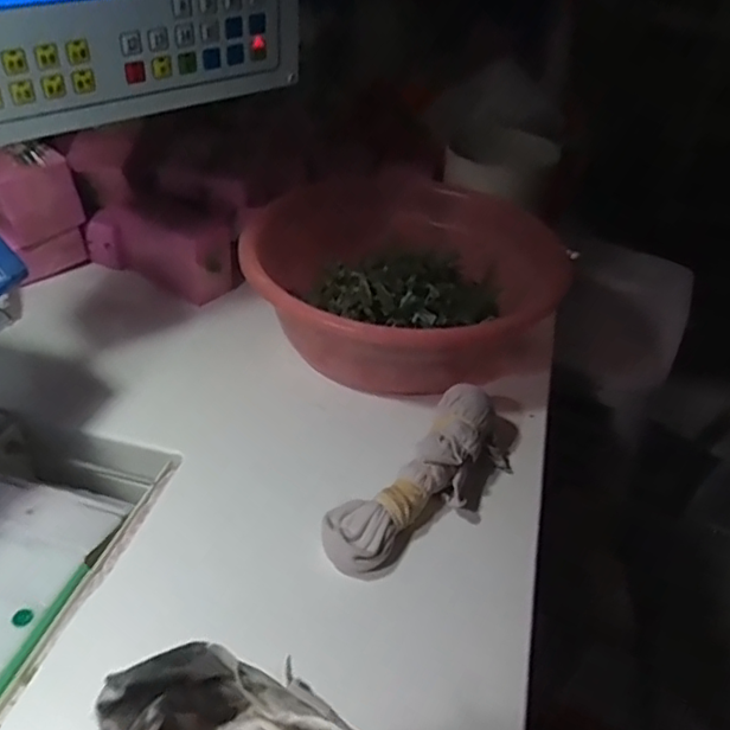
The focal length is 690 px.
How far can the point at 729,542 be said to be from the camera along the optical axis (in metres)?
0.85

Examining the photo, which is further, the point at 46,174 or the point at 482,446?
the point at 46,174

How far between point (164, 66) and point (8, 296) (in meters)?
0.28

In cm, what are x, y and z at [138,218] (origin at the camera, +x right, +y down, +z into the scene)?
(-21.5, -13.9, 64.6)

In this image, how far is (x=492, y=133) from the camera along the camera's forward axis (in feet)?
2.45

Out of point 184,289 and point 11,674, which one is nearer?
point 11,674

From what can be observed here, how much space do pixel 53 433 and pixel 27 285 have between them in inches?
8.54

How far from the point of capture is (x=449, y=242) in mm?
655

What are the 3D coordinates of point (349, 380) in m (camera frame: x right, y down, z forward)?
(-0.013, 0.013, 0.547)

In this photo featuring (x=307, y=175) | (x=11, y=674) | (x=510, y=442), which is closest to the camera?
(x=11, y=674)

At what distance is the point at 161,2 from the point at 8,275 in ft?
0.63

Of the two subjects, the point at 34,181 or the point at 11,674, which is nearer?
the point at 11,674

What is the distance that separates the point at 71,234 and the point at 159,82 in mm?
290

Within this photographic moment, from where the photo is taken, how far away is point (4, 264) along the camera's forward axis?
0.41 meters

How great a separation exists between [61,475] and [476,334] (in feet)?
1.07

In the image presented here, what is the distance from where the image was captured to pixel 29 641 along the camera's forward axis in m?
0.37

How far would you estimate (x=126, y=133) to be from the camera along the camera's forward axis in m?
0.67

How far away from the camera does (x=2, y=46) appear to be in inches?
14.87

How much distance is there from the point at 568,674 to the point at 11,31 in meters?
0.97

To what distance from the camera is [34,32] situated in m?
0.38

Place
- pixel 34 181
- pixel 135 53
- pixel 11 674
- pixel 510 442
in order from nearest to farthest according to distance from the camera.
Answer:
pixel 11 674, pixel 135 53, pixel 510 442, pixel 34 181

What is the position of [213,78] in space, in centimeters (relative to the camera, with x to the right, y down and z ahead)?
(-10.3, -19.6, 46.6)

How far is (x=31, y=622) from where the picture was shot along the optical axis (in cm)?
37.7
